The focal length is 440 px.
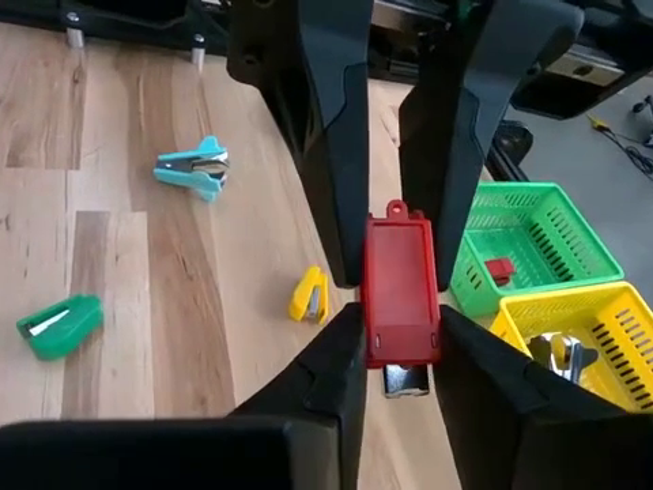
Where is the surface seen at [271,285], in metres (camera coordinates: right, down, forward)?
(-0.039, 0.029, 0.324)

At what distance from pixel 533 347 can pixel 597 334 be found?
8.9 centimetres

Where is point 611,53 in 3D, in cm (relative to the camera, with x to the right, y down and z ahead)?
(9.8, -6.5, 14.1)

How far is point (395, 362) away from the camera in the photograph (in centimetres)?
9.1

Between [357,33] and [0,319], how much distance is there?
263 millimetres

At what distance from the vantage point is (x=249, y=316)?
0.995ft

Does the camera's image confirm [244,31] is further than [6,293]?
No

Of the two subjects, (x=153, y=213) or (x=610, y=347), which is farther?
(x=610, y=347)

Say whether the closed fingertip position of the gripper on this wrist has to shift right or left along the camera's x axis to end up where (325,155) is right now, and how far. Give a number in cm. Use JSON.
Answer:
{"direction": "left", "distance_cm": 2.0}

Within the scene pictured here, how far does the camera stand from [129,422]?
0.037 metres

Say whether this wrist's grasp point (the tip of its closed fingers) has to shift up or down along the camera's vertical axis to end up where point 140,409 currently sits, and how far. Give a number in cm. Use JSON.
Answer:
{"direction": "down", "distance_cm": 7.2}

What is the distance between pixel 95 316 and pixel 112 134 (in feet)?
0.567

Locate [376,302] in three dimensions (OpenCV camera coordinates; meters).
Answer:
(0.011, 0.012, 0.094)

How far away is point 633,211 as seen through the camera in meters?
2.328

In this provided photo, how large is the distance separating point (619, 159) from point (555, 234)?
2.872 m

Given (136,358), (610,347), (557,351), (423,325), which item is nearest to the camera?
(423,325)

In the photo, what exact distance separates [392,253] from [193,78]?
1.356 feet

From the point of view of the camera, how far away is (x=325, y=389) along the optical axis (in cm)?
6.4

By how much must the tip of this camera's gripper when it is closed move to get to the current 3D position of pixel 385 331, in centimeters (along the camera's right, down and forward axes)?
(-0.7, -0.1, -1.7)

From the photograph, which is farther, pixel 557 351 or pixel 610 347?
pixel 610 347

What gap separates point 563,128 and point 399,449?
2.990 m

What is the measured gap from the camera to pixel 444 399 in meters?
0.089

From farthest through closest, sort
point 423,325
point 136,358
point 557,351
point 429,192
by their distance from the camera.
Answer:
point 557,351
point 136,358
point 429,192
point 423,325

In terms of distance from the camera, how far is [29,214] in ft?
1.001

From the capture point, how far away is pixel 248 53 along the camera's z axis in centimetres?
13.3

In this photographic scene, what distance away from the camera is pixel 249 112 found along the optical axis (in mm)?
441

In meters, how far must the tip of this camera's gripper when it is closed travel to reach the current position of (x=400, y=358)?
0.020
